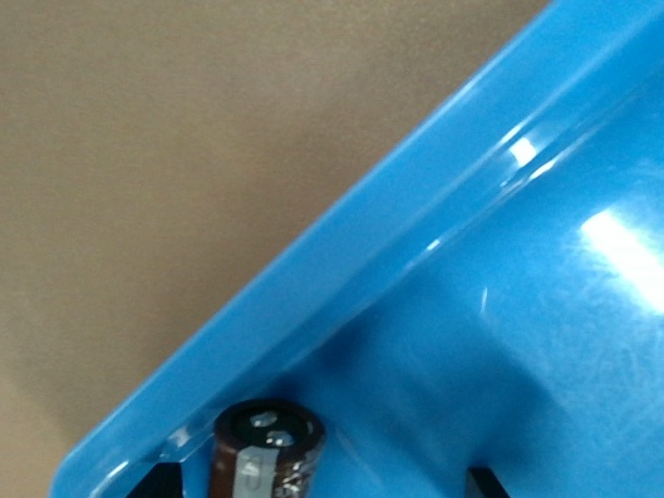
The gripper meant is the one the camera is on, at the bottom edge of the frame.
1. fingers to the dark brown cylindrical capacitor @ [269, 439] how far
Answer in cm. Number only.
5.0
